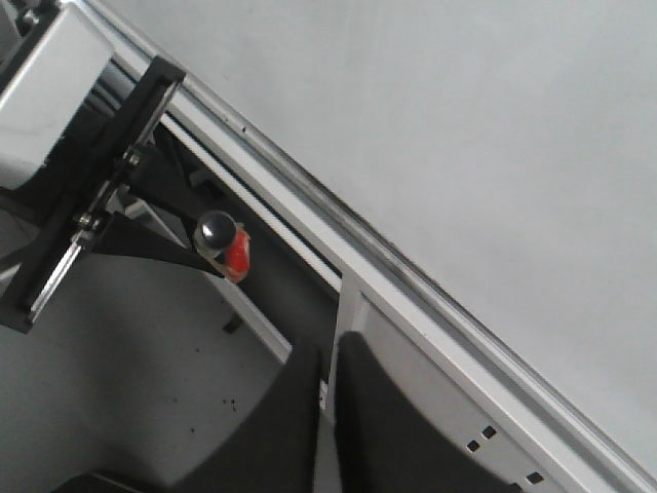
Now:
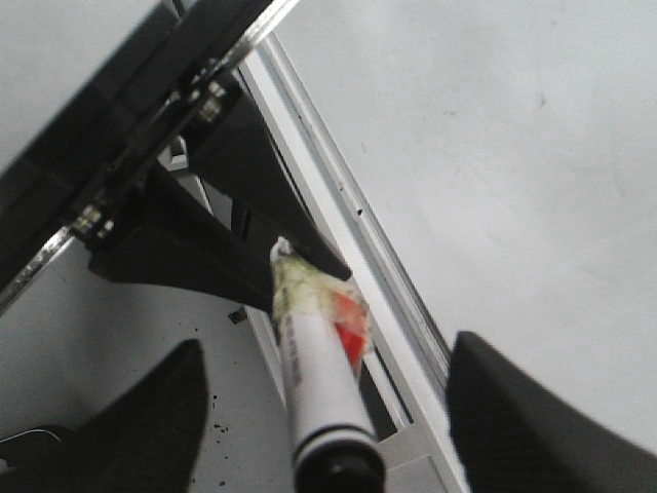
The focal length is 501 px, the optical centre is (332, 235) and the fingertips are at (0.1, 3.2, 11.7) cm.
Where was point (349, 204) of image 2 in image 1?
[235, 128]
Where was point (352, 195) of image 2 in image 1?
[235, 119]
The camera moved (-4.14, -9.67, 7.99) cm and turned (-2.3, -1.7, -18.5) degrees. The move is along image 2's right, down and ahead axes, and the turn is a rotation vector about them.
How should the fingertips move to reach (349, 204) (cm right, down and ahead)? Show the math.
In image 1: (235, 128)
Lens distortion: small
Without the rotation = (235, 128) rotated by (2.3, 1.7, 18.5) degrees = (291, 84)
Shift in y = 84 - 204 = -120 px
Pixels from centre = 84 - 235 = -151 px
Depth = (focal length * move down - pixels from centre * move ahead) / shift = (501 * (-9.67) - (-151) * 7.99) / (-120) = (-4844.67 - (-1206.49)) / (-120) = -3638.18 / (-120) = 30.3 cm
Right of the camera = (x - centre x) * depth / focal length = (349 - 332) * 30.3 / 501 = 1.0 cm
Down from the camera = (y - centre y) * depth / focal length = (204 - 235) * 30.3 / 501 = -1.9 cm
Offset = (right, down, depth) - fingertips = (1.0, -1.9, 30.3) - (0.1, 3.2, 11.7) = (0.9, -5.1, 18.6) cm
Between the fingers? no
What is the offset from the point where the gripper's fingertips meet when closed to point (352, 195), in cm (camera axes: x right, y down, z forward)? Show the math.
In image 1: (235, 119)
Lens distortion: small
Without the rotation = (235, 119) rotated by (2.3, 1.7, 18.5) degrees = (294, 76)
Shift in y = 76 - 195 = -119 px
Pixels from centre = 76 - 235 = -159 px
Depth = (focal length * move down - pixels from centre * move ahead) / shift = (501 * (-9.67) - (-159) * 7.99) / (-119) = (-4844.67 - (-1270.41)) / (-119) = -3574.26 / (-119) = 30.0 cm
Right of the camera = (x - centre x) * depth / focal length = (352 - 332) * 30.0 / 501 = 1.2 cm
Down from the camera = (y - centre y) * depth / focal length = (195 - 235) * 30.0 / 501 = -2.4 cm
Offset = (right, down, depth) - fingertips = (1.2, -2.4, 30.0) - (0.1, 3.2, 11.7) = (1.1, -5.6, 18.3) cm
Between the fingers? no
